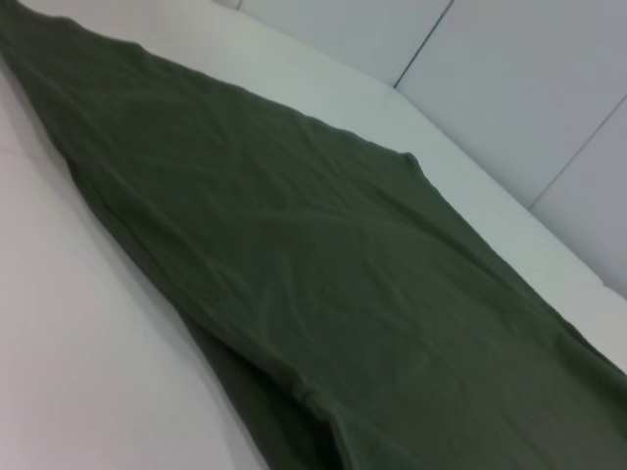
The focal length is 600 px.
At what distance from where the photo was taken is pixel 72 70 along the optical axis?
44.2 centimetres

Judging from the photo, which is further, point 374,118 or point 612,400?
point 374,118

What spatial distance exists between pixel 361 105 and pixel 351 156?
0.933ft

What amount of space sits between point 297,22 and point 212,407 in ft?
2.91

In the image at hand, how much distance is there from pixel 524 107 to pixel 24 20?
2.672 ft

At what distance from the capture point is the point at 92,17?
0.57 meters

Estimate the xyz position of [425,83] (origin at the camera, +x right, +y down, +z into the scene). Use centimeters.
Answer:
(23.1, -30.4, 116.9)

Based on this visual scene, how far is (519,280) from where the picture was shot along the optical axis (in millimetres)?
619

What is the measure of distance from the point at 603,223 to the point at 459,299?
0.54 meters

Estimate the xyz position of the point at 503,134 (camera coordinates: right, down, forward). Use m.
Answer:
(0.341, -0.183, 1.046)

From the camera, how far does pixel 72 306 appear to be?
0.849 feet

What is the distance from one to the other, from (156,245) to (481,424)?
0.22m

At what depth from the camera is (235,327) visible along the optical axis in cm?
30.1

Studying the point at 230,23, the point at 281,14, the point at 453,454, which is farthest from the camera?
the point at 281,14

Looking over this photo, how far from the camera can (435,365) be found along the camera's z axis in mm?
382

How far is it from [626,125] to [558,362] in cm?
56.8

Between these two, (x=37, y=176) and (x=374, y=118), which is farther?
(x=374, y=118)

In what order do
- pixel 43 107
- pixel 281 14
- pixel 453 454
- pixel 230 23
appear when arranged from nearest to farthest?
pixel 453 454
pixel 43 107
pixel 230 23
pixel 281 14

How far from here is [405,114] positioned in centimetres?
104.7

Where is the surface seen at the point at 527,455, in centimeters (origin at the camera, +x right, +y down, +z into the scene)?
(13.0, 12.8, 35.5)

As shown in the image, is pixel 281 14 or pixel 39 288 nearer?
pixel 39 288

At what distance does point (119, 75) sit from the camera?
18.92 inches

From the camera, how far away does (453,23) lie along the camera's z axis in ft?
3.73
